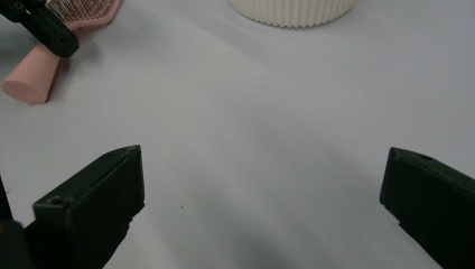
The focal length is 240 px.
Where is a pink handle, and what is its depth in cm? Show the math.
Position in the image: (27, 83)
Opposite edges: (17, 99), (53, 54)
Size in pixels = √((53 - 17)² + (99 - 54)²) = 58 px
Real size ≈ 5.2 cm
Depth = focal length × real size / size in pixels = 240 × 5.2 / 58 = 21.5 cm
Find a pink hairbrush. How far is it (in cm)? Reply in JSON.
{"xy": [84, 14], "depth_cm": 30.6}
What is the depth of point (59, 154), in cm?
18.7
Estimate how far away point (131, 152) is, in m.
0.08
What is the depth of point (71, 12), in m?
0.31
